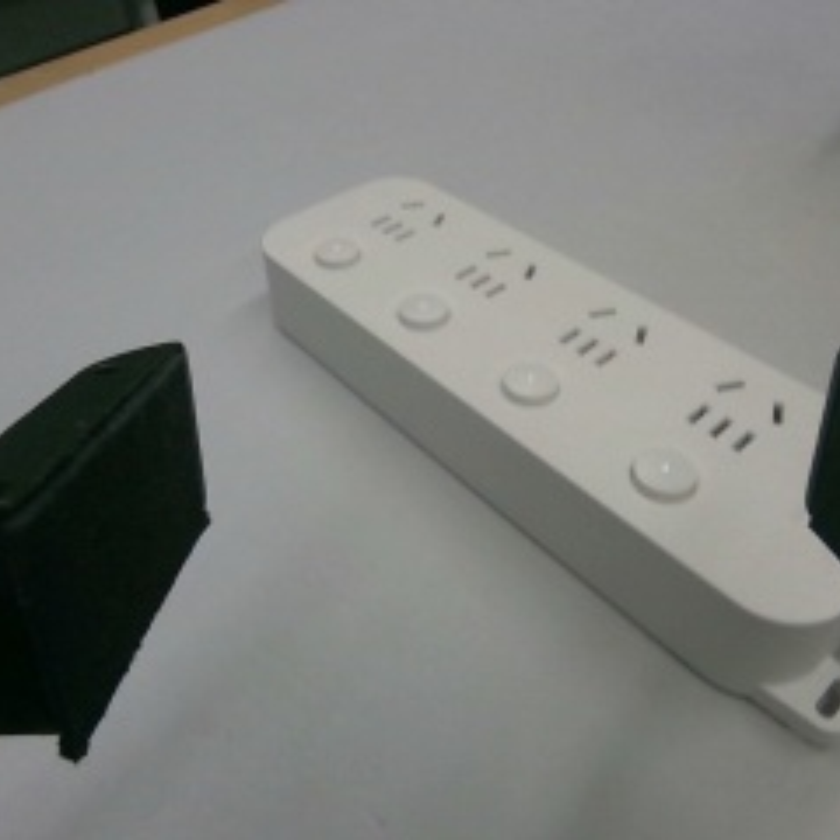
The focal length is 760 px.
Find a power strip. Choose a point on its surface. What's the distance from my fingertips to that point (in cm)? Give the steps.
Where the fingertips would meet: pixel (519, 433), depth ≈ 11.2 cm
Power strip: pixel (628, 435), depth ≈ 18.2 cm
Ahead = object depth − fingertip depth = 18.2 − 11.2 = 7.0 cm
Right of the fingertips ≈ 3.2 cm
Down from the fingertips ≈ 0.2 cm
Straight-line distance = √(ahead² + right² + down²) = √(7.0² + 3.2² + 0.2²) = 7.7 cm
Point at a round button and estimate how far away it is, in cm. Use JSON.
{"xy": [666, 477], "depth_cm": 17.0}
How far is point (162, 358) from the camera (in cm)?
9.5
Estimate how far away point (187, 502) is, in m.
0.097
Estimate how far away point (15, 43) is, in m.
1.667
